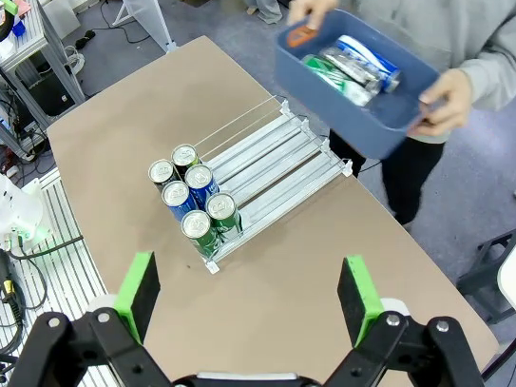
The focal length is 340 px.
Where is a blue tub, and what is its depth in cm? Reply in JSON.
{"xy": [388, 129], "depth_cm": 46.1}
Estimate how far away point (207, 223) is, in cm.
57.9
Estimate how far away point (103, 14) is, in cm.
281.6
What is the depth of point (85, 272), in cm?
83.7
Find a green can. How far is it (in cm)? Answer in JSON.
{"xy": [220, 206], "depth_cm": 59.2}
